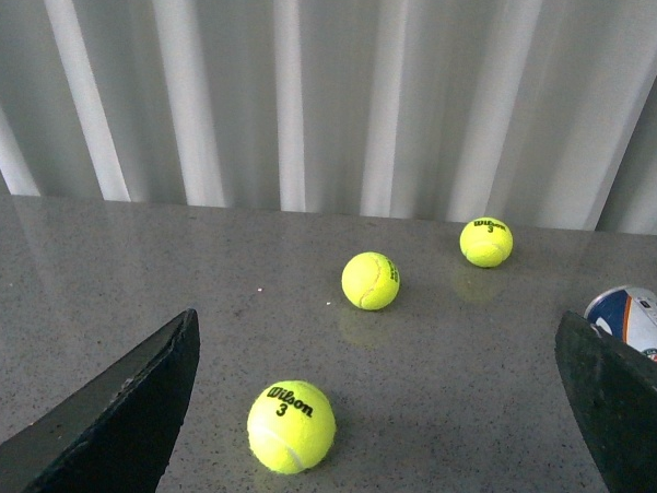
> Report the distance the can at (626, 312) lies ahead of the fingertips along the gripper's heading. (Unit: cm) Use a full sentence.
Ignoring sideways offset, the can at (626, 312) is ahead of the fingertips along the approach axis by 23.2 cm.
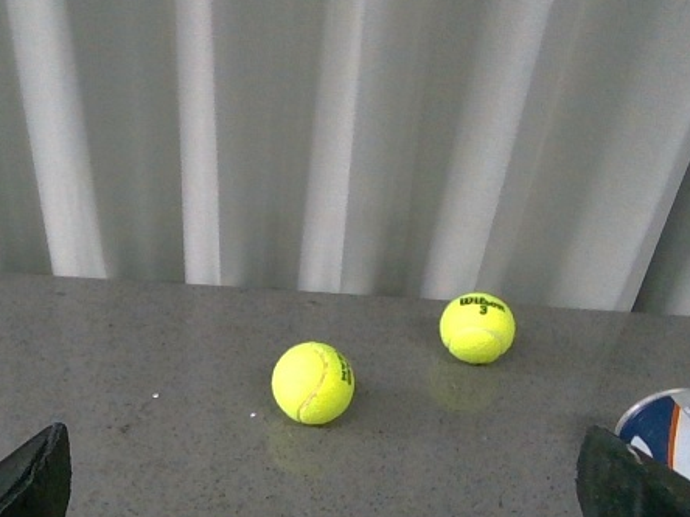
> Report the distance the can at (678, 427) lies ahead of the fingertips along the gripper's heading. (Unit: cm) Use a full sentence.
Ignoring sideways offset, the can at (678, 427) is ahead of the fingertips along the approach axis by 23.6 cm.
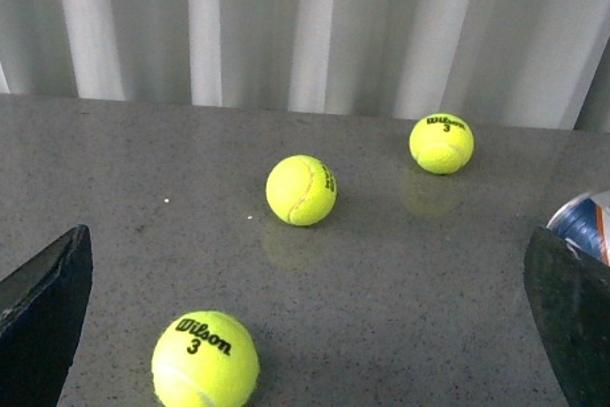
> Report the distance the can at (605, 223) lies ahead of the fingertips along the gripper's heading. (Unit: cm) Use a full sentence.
Ignoring sideways offset, the can at (605, 223) is ahead of the fingertips along the approach axis by 22.6 cm.
